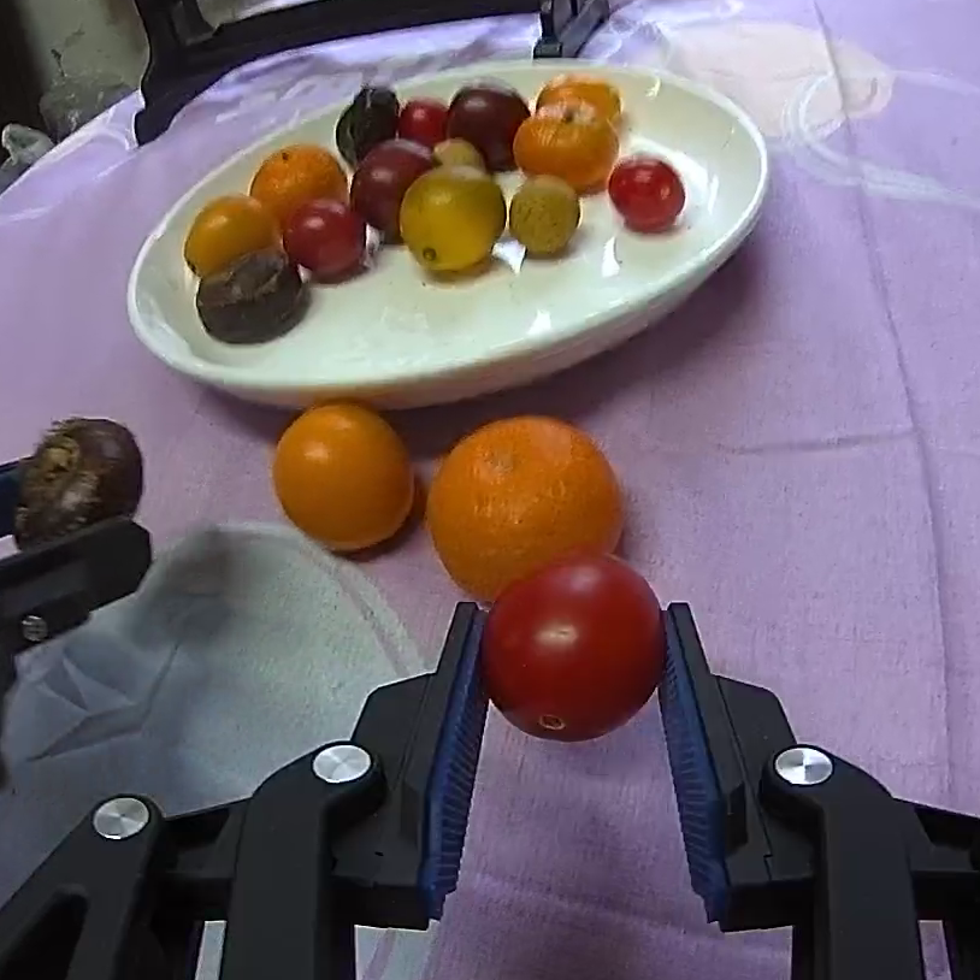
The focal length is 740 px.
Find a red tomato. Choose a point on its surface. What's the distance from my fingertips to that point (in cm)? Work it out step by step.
Where the fingertips would meet: at (580, 642), depth ~ 12.9 cm
Red tomato: at (572, 645), depth ~ 10.6 cm
Forward = object depth - fingertip depth = 10.6 - 12.9 = -2.3 cm
Right of the fingertips ~ -0.1 cm
Down from the fingertips ~ -0.6 cm
Distance = sqrt(forward**2 + right**2 + down**2) = sqrt((-2.3)**2 + (-0.1)**2 + (-0.6)**2) = 2.4 cm
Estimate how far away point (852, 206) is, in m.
0.275
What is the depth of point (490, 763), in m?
0.153
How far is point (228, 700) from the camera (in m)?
0.169
